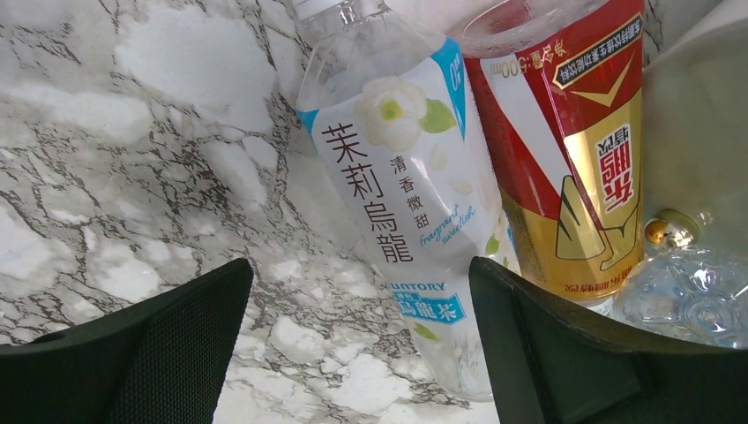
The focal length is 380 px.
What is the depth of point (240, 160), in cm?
16.5
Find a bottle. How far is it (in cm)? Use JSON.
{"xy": [388, 115], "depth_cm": 11.8}
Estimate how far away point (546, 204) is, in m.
0.160
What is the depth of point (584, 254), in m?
0.175
